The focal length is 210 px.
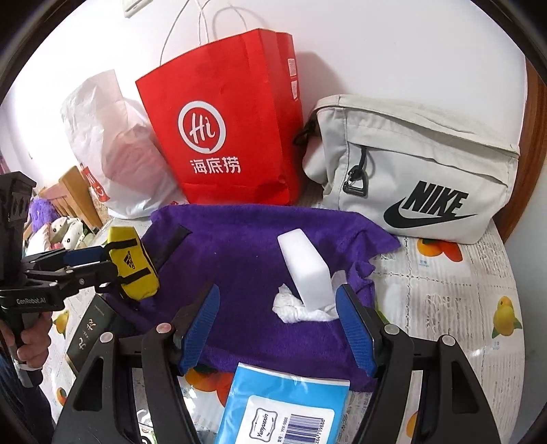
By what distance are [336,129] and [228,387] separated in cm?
32.1

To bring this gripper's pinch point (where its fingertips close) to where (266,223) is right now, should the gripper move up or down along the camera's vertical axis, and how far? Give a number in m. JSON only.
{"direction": "up", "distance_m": 0.050}

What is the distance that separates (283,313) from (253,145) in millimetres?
210

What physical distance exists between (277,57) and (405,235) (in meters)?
0.294

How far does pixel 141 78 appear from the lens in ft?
0.692

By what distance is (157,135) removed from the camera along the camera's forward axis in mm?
293

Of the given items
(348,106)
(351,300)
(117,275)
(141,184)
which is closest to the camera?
(351,300)

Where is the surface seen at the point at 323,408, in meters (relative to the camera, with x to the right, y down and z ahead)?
(0.033, 0.125, 0.108)

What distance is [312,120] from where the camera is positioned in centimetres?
28.2

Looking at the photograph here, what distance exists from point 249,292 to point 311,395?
151 mm

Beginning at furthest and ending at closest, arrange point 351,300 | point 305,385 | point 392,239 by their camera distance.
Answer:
1. point 392,239
2. point 305,385
3. point 351,300

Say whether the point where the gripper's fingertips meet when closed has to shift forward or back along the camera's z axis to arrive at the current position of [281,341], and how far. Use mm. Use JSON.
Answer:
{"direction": "forward", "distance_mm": 71}

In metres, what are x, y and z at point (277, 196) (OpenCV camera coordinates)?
(0.000, -0.055, 0.317)

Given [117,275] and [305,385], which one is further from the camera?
[117,275]

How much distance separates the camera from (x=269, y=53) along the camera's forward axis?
17.9cm

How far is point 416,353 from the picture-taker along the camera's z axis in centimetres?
6.1

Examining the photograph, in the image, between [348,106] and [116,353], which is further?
[348,106]

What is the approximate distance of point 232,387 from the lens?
0.422 feet

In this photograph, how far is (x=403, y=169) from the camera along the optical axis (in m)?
0.208

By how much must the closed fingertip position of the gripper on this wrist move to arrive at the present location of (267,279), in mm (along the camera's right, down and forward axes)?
(-14, 22, 128)

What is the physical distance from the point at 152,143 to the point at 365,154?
409 mm

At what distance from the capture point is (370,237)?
247mm

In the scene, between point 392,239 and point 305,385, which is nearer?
point 305,385

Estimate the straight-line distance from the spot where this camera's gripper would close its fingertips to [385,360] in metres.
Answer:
0.080

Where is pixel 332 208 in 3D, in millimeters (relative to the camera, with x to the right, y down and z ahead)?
(79, -34, 294)

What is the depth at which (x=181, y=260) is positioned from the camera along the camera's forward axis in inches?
11.78

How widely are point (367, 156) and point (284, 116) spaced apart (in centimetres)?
11.8
